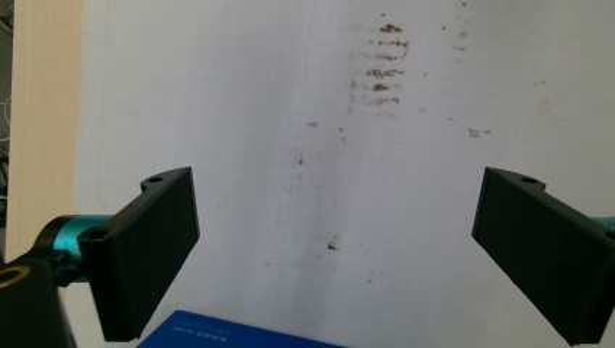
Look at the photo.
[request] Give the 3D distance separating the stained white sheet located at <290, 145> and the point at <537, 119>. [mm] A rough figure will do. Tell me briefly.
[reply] Roughly 190 millimeters.
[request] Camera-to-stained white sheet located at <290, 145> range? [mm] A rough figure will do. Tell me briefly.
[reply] I'd say 262 millimeters.
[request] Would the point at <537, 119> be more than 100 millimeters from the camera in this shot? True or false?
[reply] true
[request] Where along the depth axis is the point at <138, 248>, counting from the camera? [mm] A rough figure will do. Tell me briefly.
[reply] It's about 70 millimeters away.
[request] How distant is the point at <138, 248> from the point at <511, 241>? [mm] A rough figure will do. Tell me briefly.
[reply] roughly 97 millimeters
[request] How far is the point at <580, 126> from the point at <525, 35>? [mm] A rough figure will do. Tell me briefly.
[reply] I'd say 80 millimeters.
